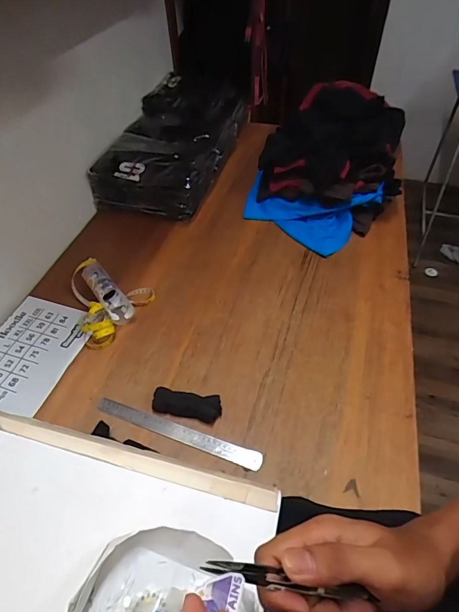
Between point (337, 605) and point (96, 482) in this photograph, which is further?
point (96, 482)

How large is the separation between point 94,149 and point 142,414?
1.003 m

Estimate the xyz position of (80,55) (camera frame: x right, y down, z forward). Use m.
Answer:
(-0.437, -0.738, 1.158)

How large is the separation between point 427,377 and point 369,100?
1139mm

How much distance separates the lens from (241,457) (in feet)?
2.273

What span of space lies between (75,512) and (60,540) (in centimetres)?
3.2

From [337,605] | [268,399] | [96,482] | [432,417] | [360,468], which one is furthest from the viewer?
[432,417]

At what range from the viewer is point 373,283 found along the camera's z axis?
0.994m

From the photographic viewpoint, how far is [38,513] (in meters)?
0.486

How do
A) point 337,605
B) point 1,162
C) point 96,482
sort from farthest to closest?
point 1,162 → point 96,482 → point 337,605

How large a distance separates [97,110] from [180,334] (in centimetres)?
86.2

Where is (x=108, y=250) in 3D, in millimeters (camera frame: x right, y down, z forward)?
(-334, -152, 1085)

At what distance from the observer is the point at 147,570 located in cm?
44.0

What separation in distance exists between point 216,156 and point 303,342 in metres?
0.649

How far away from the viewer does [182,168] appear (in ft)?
3.515

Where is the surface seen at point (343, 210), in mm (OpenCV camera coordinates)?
(320, -266, 1099)

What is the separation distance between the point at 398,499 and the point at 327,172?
2.601ft

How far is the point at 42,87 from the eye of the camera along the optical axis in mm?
1186

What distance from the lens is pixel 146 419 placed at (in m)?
0.743

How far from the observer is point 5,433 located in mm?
547

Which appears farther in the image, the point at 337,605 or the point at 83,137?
the point at 83,137

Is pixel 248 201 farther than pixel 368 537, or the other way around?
pixel 248 201

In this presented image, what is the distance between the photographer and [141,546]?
0.450 metres
